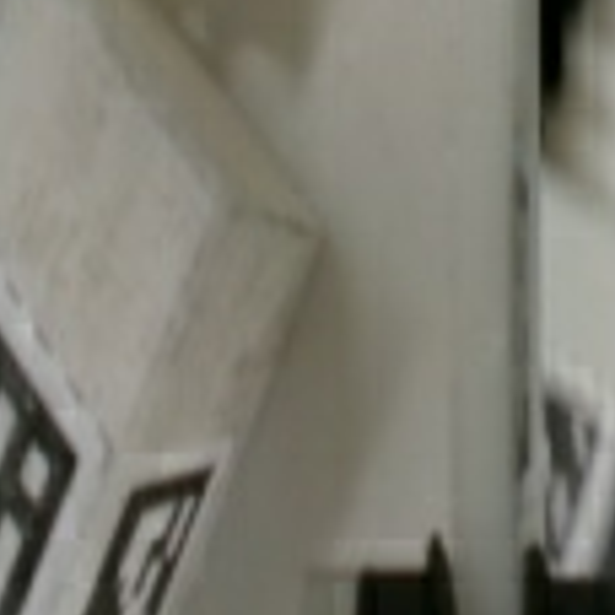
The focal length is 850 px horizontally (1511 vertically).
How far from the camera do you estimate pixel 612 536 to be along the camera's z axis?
19.0 cm

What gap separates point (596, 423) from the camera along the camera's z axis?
16.7 centimetres

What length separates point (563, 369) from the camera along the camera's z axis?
16.5cm

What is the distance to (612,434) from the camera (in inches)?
6.58
